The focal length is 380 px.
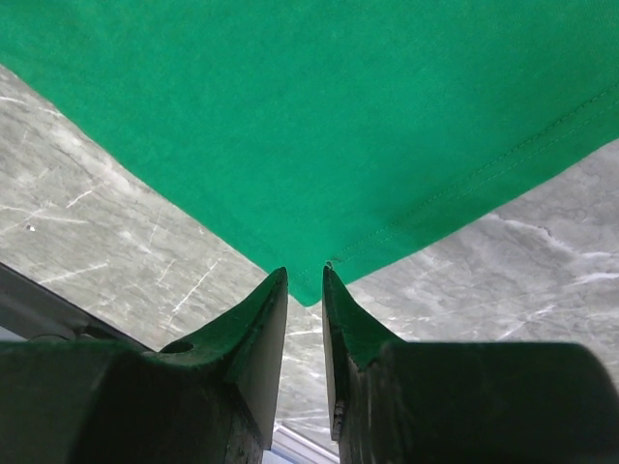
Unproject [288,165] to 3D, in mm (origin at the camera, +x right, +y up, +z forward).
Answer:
(-14, 31, 181)

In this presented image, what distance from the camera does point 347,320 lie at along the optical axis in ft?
0.31

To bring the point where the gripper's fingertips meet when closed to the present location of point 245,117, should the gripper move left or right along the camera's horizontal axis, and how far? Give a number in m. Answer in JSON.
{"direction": "left", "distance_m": 0.027}

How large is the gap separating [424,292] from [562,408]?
0.20 meters

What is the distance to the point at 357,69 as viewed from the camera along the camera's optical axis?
5.72 inches

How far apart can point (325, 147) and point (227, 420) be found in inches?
4.94

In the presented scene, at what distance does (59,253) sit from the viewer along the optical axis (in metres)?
0.28

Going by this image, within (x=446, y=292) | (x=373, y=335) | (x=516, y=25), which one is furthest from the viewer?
(x=446, y=292)

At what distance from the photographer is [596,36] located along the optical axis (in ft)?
0.40

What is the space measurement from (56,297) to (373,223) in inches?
11.36

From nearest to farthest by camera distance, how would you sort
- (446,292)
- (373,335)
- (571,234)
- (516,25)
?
(373,335), (516,25), (571,234), (446,292)

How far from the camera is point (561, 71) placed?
0.13 metres

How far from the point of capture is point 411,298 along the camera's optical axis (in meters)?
0.23

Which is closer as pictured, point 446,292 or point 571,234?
point 571,234

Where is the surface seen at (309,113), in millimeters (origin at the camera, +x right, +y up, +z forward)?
(-3, 50, 162)

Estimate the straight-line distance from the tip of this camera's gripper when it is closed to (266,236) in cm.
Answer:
7.3

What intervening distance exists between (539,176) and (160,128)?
17.4cm

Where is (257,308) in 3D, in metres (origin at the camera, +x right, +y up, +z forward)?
(-0.016, -0.021, 0.103)

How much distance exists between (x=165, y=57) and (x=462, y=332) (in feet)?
0.72

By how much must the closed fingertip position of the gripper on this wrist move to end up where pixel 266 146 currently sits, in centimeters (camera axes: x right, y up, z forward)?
(-1.8, 5.7, 2.8)

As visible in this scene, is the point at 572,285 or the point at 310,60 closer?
the point at 310,60

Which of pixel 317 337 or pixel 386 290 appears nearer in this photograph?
pixel 386 290

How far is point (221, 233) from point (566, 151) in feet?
0.58

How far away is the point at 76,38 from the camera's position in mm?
162

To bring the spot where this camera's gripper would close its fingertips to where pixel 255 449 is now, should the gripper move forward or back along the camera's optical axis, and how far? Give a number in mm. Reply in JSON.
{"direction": "back", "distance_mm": 50}

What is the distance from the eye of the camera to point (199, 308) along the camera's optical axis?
284 mm

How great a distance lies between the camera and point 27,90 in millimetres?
187
